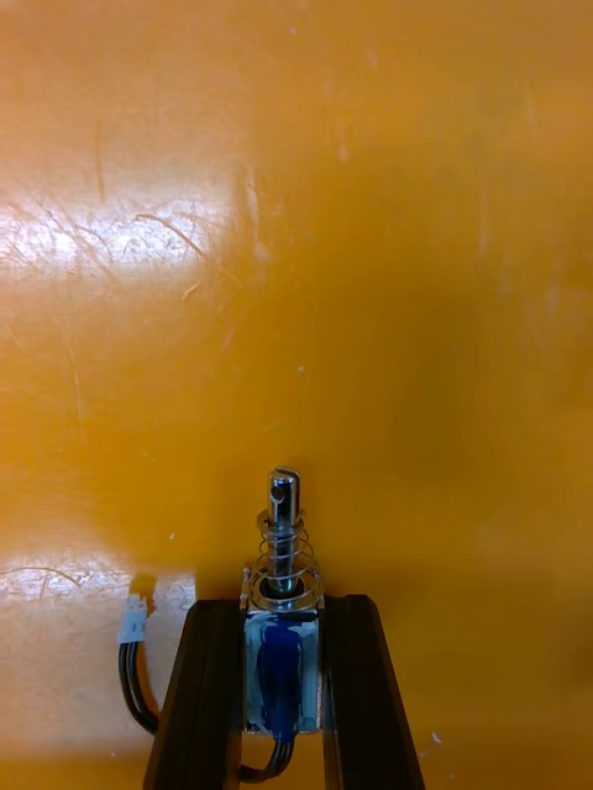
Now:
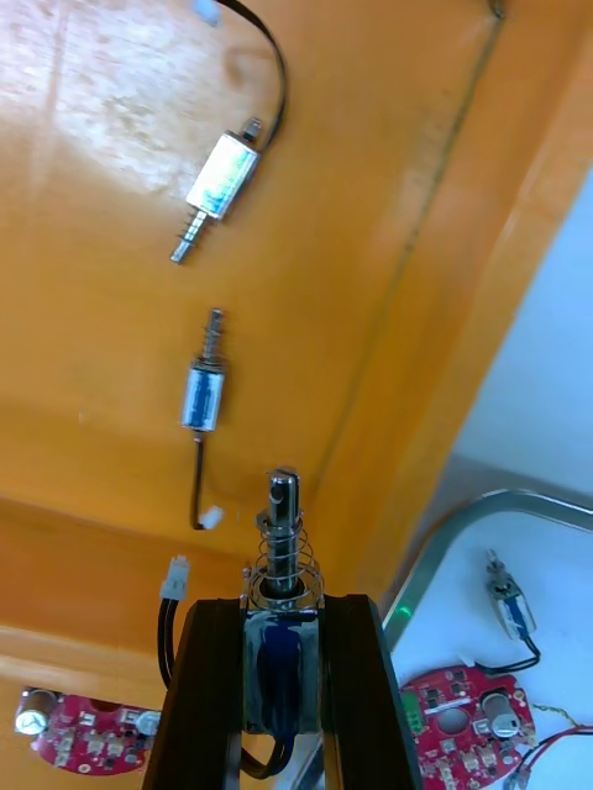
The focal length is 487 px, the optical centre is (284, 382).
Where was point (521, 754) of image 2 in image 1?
out of view
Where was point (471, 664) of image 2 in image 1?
out of view
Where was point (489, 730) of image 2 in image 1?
out of view
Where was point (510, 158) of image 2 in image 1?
out of view
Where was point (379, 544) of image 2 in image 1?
out of view
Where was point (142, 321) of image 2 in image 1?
[545, 539]
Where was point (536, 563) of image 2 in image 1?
out of view
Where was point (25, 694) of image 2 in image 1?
out of view
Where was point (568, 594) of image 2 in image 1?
out of view
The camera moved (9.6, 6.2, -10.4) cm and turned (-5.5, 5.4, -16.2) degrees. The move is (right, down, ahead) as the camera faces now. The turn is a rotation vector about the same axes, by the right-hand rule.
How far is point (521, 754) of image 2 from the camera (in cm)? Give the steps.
In image 1: out of view, so can't triangulate
Estimated depth ≈ 30.6 cm
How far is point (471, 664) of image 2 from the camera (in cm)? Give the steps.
In image 1: out of view, so can't triangulate
Estimated depth ≈ 28.3 cm
